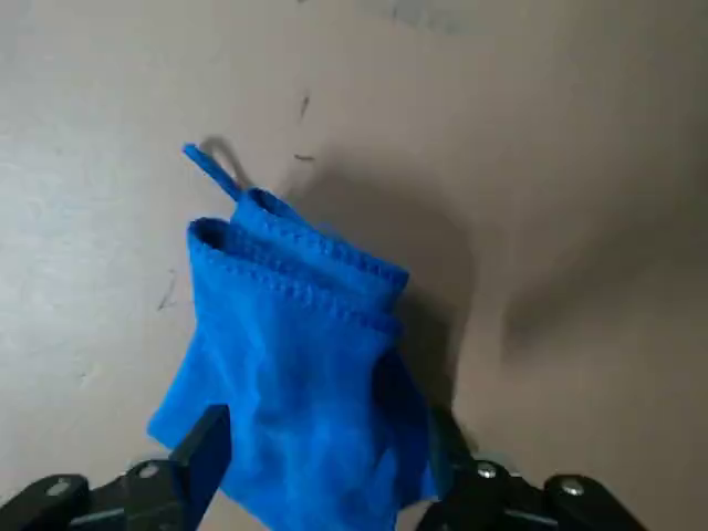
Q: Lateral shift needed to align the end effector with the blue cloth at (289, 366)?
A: Left 1.3 cm.
